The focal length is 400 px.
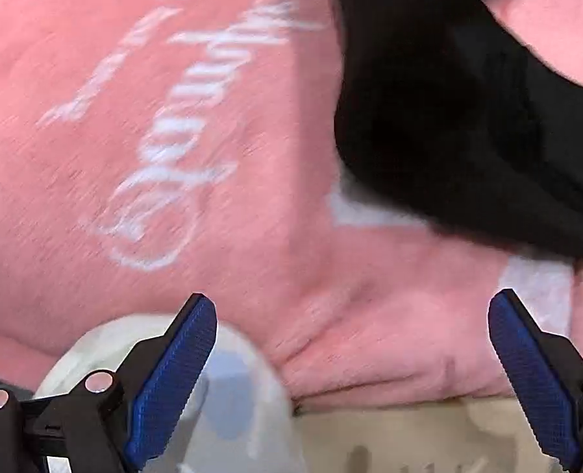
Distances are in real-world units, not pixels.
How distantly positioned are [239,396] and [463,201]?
0.14 metres

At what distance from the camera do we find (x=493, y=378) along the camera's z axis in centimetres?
19.6

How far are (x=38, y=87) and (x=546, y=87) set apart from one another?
36.0 centimetres

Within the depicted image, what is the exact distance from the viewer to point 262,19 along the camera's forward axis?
22.6 cm

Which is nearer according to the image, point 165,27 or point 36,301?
point 36,301

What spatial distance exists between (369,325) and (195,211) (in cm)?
9.9

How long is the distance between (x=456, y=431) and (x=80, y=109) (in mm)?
266

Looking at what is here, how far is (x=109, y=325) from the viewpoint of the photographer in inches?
7.00

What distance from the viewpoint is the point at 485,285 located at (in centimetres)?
20.3

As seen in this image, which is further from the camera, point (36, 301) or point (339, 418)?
point (339, 418)

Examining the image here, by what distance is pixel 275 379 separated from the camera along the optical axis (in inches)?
7.53

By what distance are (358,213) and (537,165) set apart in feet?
0.43

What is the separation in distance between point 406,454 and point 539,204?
0.546 feet

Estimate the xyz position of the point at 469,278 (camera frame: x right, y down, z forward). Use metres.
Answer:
(0.094, 0.024, 0.201)

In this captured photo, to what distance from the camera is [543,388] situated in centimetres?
7.2

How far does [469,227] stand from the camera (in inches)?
7.96

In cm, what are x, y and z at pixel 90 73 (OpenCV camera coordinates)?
(-11.4, -8.4, 19.0)

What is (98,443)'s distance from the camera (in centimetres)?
6.1

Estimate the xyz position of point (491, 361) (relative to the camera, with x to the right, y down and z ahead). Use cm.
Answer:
(10.6, 7.1, 19.5)

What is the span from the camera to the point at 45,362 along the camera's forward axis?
18.8 cm
